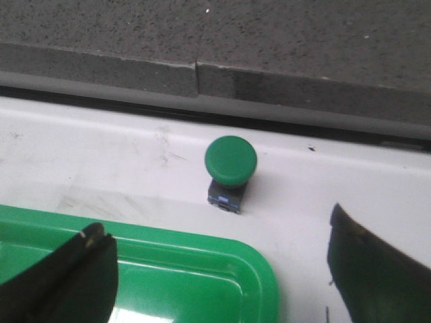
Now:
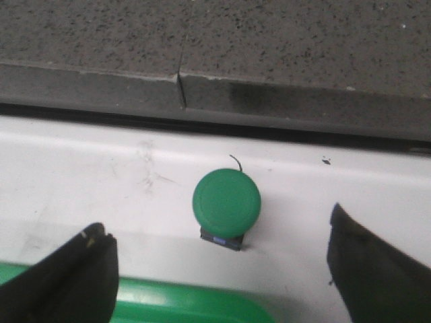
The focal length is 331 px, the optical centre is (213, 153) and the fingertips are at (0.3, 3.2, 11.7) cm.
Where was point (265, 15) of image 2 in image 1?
[262, 25]
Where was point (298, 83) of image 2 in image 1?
[287, 72]
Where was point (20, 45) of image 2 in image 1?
[75, 37]
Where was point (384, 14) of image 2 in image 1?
[352, 28]
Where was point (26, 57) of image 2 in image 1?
[80, 46]
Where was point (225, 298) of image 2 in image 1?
[227, 242]
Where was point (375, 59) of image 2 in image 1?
[344, 58]
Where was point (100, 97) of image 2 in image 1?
[133, 82]
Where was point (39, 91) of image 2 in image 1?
[84, 75]
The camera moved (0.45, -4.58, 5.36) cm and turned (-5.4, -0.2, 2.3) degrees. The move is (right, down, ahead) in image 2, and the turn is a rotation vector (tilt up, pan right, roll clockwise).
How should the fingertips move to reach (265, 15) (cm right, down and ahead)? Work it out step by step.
Match in image 1: (262, 25)
Lens distortion: small
Corrected for the turn = (262, 25) rotated by (5.4, 0.2, -2.3) degrees = (259, -14)
Parallax in y = -14 − 15 = -29 px
Pixels from centre = -14 − 153 = -167 px
Depth = (focal length × move down − pixels from centre × move ahead) ÷ parallax = (331 × (-4.58) − (-167) × 5.36) ÷ (-29) = (-1515.98 − (-895.12)) ÷ (-29) = -620.86 ÷ (-29) = 21.4 cm
Right of the camera = (x − centre x) × depth ÷ focal length = (265 − 213) × 21.4 ÷ 331 = 3.4 cm
Down from the camera = (y − centre y) × depth ÷ focal length = (15 − 153) × 21.4 ÷ 331 = -8.9 cm
From the fingertips = (right, down, depth) − fingertips = (3.4, -8.9, 21.4) − (0.3, 3.2, 11.7) = (3.1, -12.1, 9.7) cm
Would closing now pinch that exact spot? no
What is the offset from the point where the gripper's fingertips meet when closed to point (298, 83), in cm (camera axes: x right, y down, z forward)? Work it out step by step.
Match in image 1: (287, 72)
Lens distortion: small
Corrected for the turn = (287, 72) rotated by (5.4, 0.2, -2.3) degrees = (286, 35)
Parallax in y = 35 − 83 = -48 px
Pixels from centre = 35 − 153 = -118 px
Depth = (focal length × move down − pixels from centre × move ahead) ÷ parallax = (331 × (-4.58) − (-118) × 5.36) ÷ (-48) = (-1515.98 − (-632.48)) ÷ (-48) = -883.5 ÷ (-48) = 18.4 cm
Right of the camera = (x − centre x) × depth ÷ focal length = (298 − 213) × 18.4 ÷ 331 = 4.7 cm
Down from the camera = (y − centre y) × depth ÷ focal length = (83 − 153) × 18.4 ÷ 331 = -3.9 cm
From the fingertips = (right, down, depth) − fingertips = (4.7, -3.9, 18.4) − (0.3, 3.2, 11.7) = (4.4, -7.1, 6.7) cm
Would closing now pinch that exact spot? no
